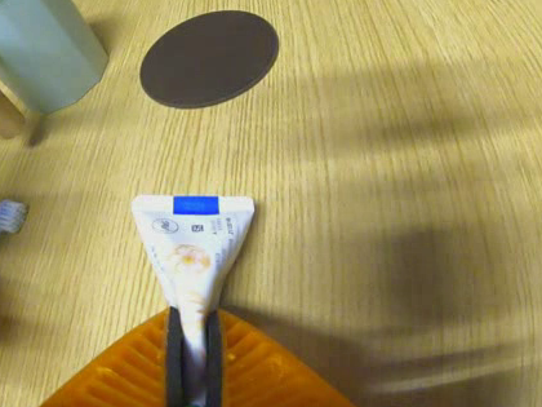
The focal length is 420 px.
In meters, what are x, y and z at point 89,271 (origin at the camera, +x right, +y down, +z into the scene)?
(-0.087, 0.041, 0.187)

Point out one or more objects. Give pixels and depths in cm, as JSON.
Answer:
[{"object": "toothpaste", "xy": [191, 246], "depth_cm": 15.9}]

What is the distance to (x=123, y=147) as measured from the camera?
8.66 inches

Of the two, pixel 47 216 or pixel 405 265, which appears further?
pixel 47 216

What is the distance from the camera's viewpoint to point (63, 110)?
0.246 metres

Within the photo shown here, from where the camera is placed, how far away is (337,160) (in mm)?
192

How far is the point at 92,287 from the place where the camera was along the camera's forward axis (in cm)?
18.3

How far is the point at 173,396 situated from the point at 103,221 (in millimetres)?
128

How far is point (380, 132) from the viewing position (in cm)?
19.4

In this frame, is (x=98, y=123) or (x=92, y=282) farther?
(x=98, y=123)

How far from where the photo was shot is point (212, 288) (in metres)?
0.150

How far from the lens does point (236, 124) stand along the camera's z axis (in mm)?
213

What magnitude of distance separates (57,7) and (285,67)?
14.8 cm

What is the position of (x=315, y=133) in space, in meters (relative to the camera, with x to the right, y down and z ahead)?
(0.023, -0.038, 0.201)

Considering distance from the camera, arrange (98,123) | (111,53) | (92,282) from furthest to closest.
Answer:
(111,53) > (98,123) > (92,282)

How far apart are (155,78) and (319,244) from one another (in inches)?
6.18

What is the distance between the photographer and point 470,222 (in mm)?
166

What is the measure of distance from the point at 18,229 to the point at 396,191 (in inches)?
8.03
